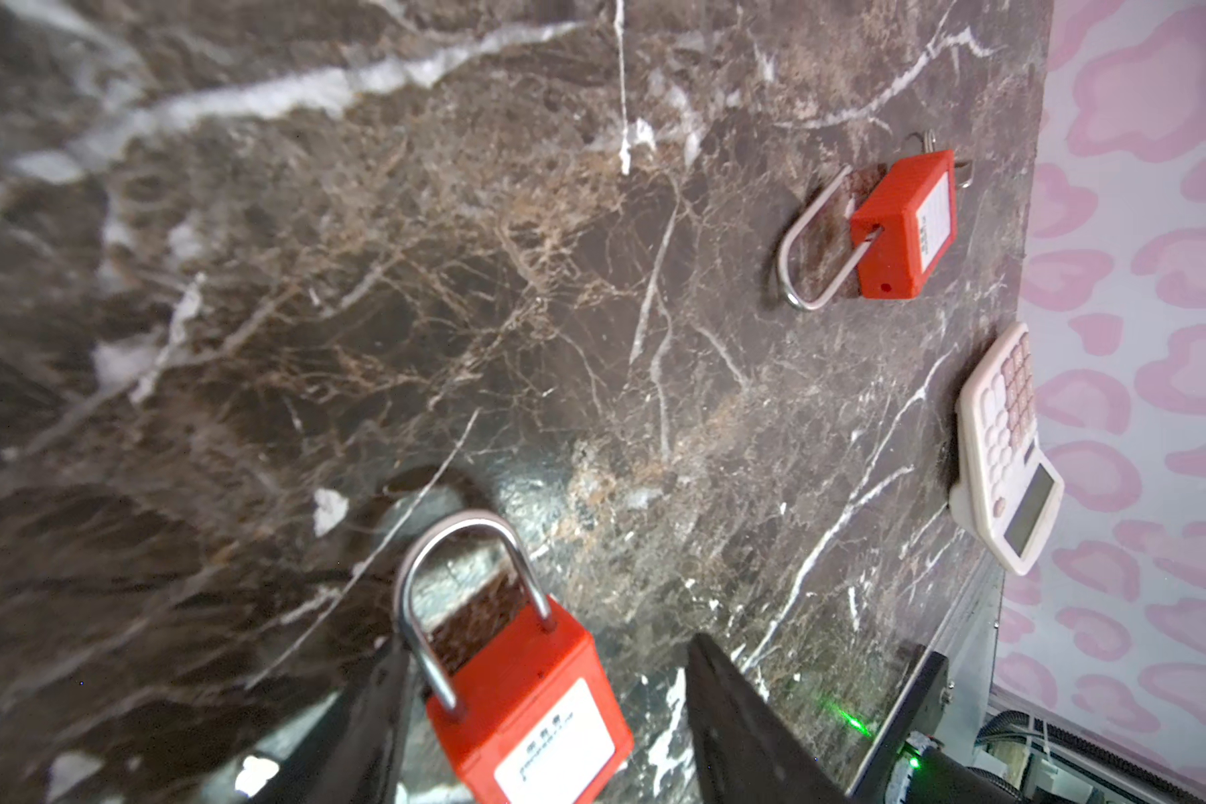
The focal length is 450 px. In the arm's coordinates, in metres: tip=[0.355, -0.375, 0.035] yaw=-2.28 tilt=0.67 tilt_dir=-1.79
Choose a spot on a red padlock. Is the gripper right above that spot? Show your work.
Red padlock: at (524, 715)
Spot straight below the gripper: (486, 603)
Offset right in the image ~ -0.001 m
Offset up in the image ~ -0.014 m
Image right, in the arm's axes = (cos(yaw), sin(yaw)) = (cos(-2.28), sin(-2.28)) = (-0.651, -0.759)
Image up, in the arm's axes = (-sin(yaw), cos(yaw)) = (0.759, -0.651)
Move = offset right * image right + offset up * image up = -0.001 * (-0.651, -0.759) + (-0.014) * (0.759, -0.651) = (-0.010, 0.010) m
Goal = tip + move = (0.355, -0.375) + (-0.010, 0.010) = (0.345, -0.365) m
Length of the move = sqrt((-0.010)**2 + 0.010**2) = 0.014 m
Lined up (within 0.02 m)? 0.014 < 0.02, so yes
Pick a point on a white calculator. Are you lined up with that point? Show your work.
White calculator: at (1007, 492)
Spot straight below the gripper: (486, 603)
Offset right in the image ~ 0.417 m
Offset up in the image ~ -0.053 m, after correcting for the viewing angle (in raw pixels, the point is above the landing spot)
Image right, in the arm's axes = (cos(yaw), sin(yaw)) = (cos(-2.28), sin(-2.28)) = (-0.651, -0.759)
Image up, in the arm's axes = (-sin(yaw), cos(yaw)) = (0.759, -0.651)
Move = offset right * image right + offset up * image up = 0.417 * (-0.651, -0.759) + (-0.053) * (0.759, -0.651) = (-0.312, -0.282) m
Goal = tip + move = (0.355, -0.375) + (-0.312, -0.282) = (0.043, -0.657) m
Length of the move = sqrt((-0.312)**2 + (-0.282)**2) = 0.421 m
Lined up (within 0.02 m)? 0.421 >= 0.02, so no
